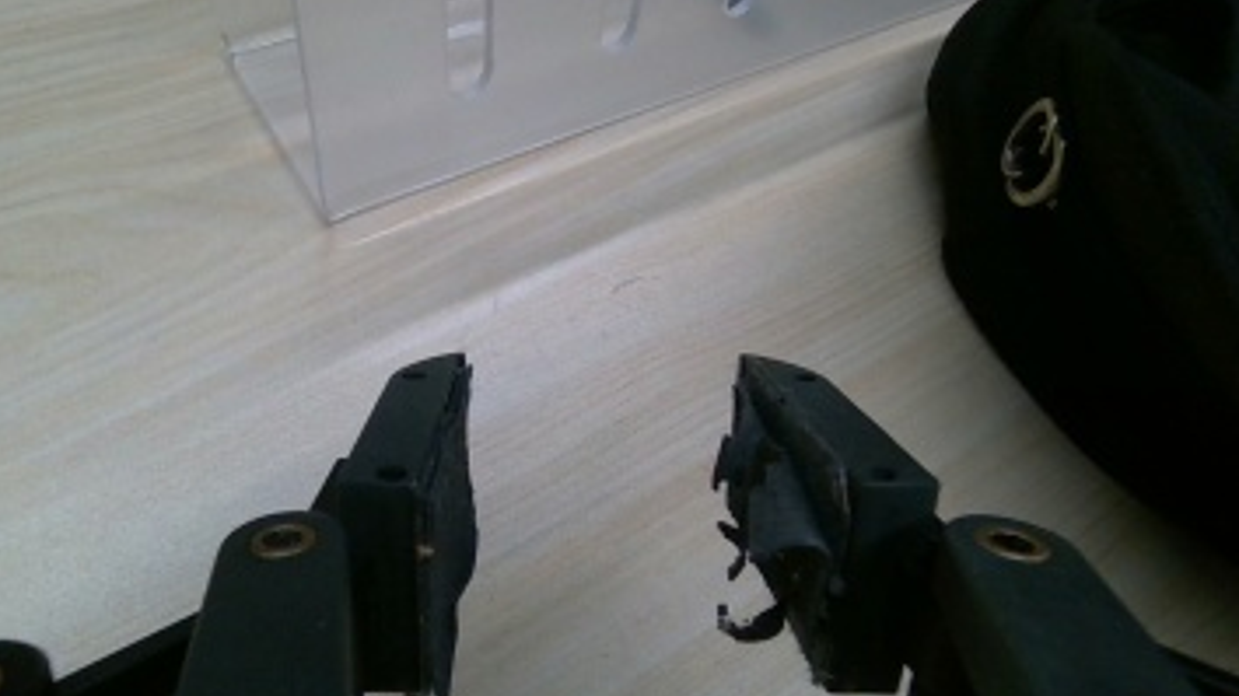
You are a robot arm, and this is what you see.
Input: Does the small round gold emblem surpass 3 centimetres in width?
(A) Yes
(B) No
Output: B
Input: How long is the small round gold emblem please (centimeters)? No need to be exact.
Output: 2 centimetres.
Input: Estimate the camera's range to the small round gold emblem.
(A) 16 centimetres
(B) 62 centimetres
(C) 121 centimetres
(D) 32 centimetres
Output: A
